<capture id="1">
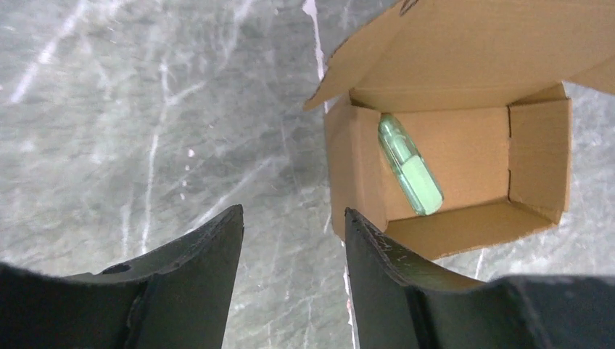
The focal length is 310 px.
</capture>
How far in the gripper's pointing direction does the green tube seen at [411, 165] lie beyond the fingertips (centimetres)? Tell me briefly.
Still 8cm.
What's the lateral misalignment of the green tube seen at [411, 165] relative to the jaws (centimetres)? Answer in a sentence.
I'd say 9cm right.
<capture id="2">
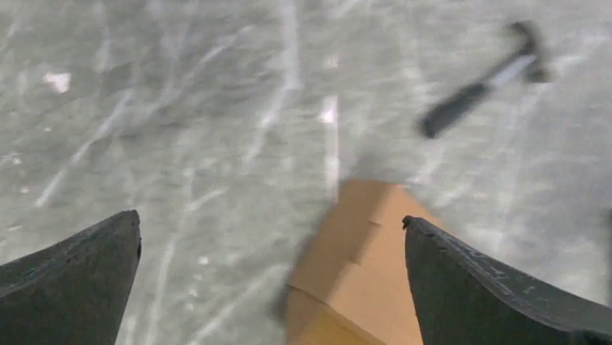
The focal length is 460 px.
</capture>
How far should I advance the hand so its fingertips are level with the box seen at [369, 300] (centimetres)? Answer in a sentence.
I'd say 4cm.
